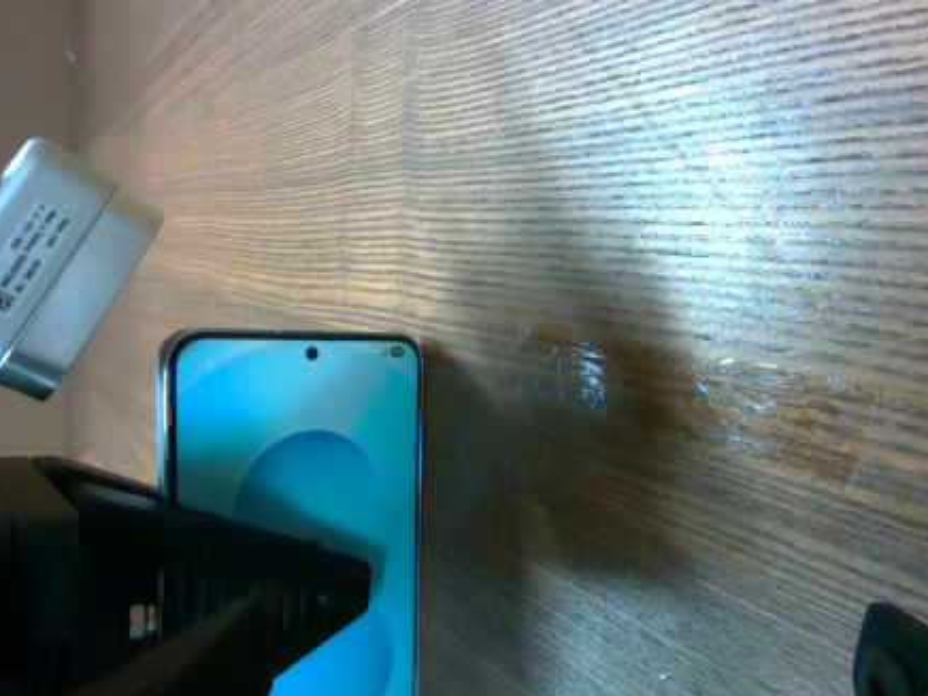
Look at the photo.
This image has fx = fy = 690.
Query: Sideways bump of the phone located at [290, 413] with the gripper: trailing edge is left or right, camera view?
Result: Right.
Query: From the camera's view, does putting your hand on the right side of the phone located at [290, 413] and pushing move the phone located at [290, 413] toward the charger located at [22, 245]?
Result: Yes.
Query: Which side of the gripper, from the camera's view, would an incorrect description put the charger located at [22, 245] on, right or left?
Result: Right.
Query: In OpenGL-style texture coordinates with v = 0 at the bottom of the image, which has the greater v, the charger located at [22, 245] or the phone located at [290, 413]?
Result: The charger.
